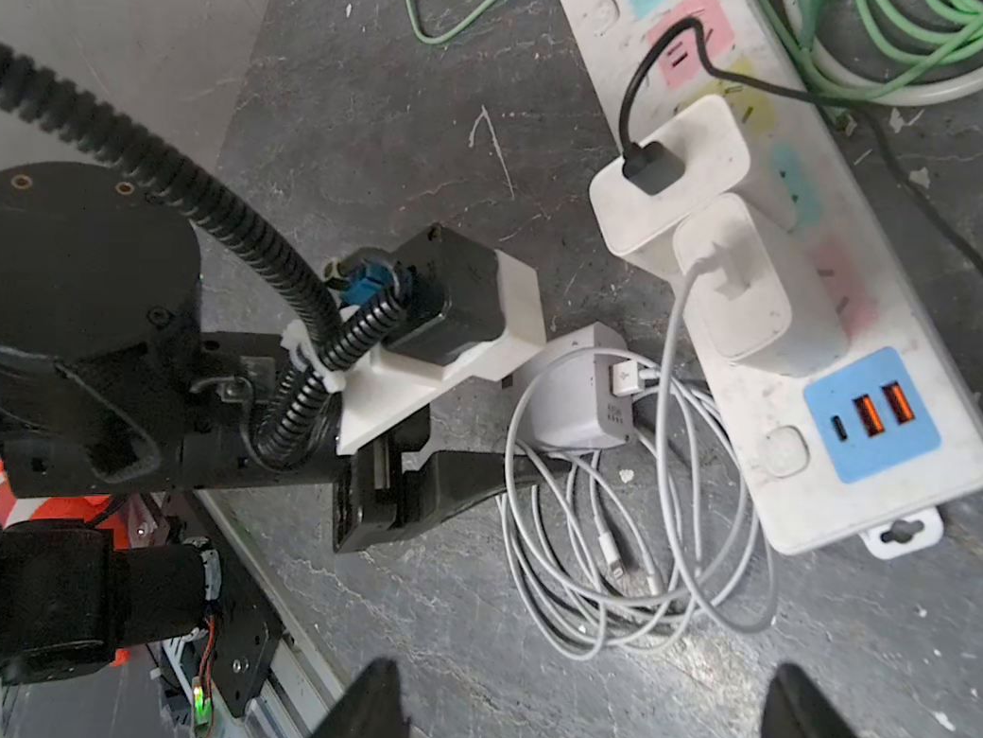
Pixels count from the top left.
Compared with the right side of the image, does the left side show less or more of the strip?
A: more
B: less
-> B: less
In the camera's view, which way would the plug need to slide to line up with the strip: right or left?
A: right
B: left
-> A: right
